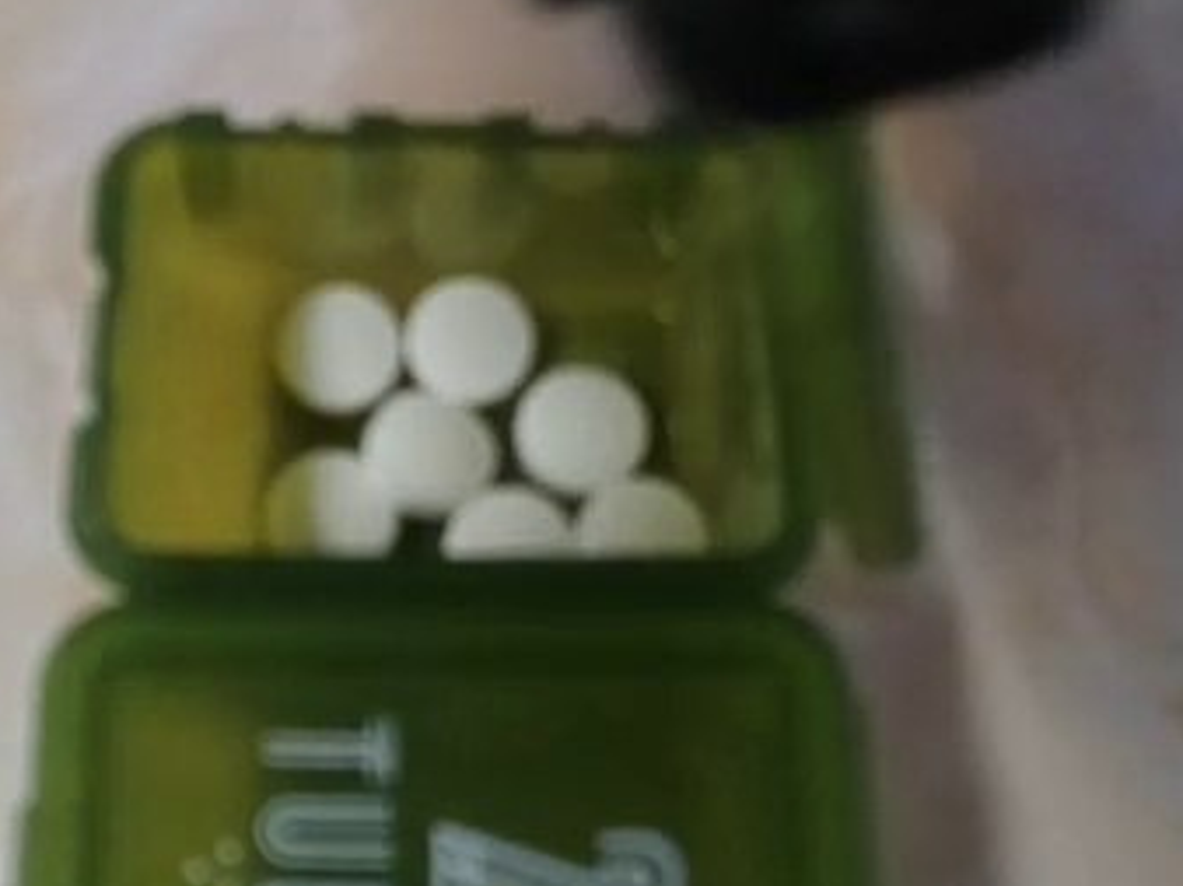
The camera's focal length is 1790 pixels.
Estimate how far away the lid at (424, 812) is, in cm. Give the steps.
Physical span ≈ 4.0 cm
Edge pixels: (29, 812), (866, 812)
Apparent span = 866 - 29 = 837 px
Distance = focal length × physical span / apparent span = 1790 × 4.0 / 837 = 8.6 cm
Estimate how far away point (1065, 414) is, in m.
0.114
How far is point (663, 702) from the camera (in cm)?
8.5
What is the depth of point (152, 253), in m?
0.101
